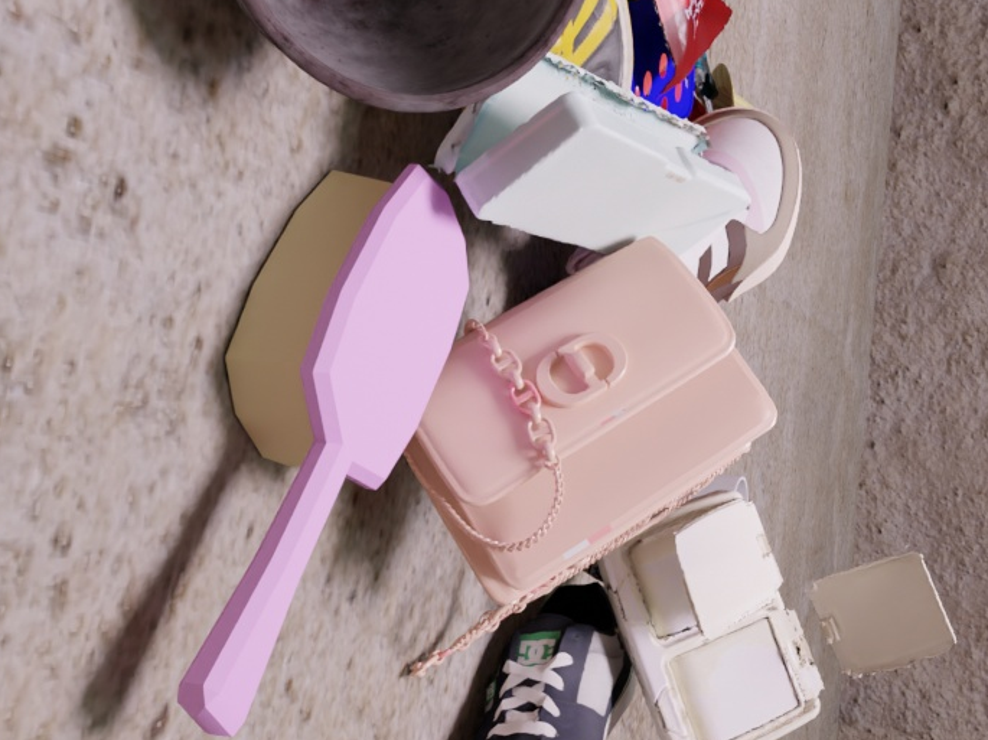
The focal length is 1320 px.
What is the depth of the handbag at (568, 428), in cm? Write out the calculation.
Edges: (410, 664), (776, 417)
Real size ≈ 21.8 cm
Size in the image = sqrt((776 - 410)^2 + (664 - 417)^2) = 442 px
Distance from the camera = focal length * real size / size in the image = 1320 * 21.8 / 442 = 65.1 cm
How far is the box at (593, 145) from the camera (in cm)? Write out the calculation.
Edges: (466, 110), (719, 236)
Real size ≈ 13.2 cm
Size in the image = sqrt((719 - 466)^2 + (236 - 110)^2) = 283 px
Distance from the camera = focal length * real size / size in the image = 1320 * 13.2 / 283 = 61.6 cm
